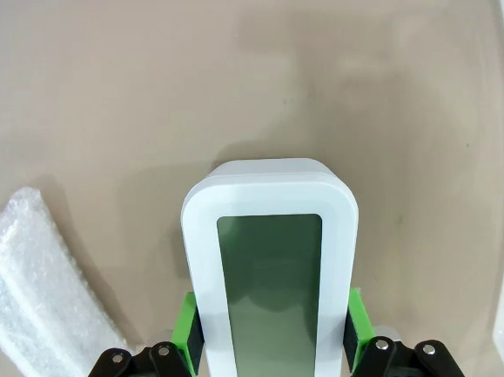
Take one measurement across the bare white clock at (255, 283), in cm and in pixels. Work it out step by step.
Actual span ~ 6.0 cm
Opposite edges: (192, 283), (349, 283)
Span in the image = 349 - 192 = 157 px
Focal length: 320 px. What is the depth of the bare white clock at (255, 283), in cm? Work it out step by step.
Depth = focal length * actual span / span in the image = 320 * 6.0 / 157 = 12.2 cm
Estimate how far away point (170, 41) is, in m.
0.138
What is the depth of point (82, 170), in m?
0.163
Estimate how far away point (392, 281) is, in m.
0.188
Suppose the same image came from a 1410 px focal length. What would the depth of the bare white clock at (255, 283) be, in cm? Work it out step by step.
Depth = focal length * actual span / span in the image = 1410 * 6.0 / 157 = 53.9 cm
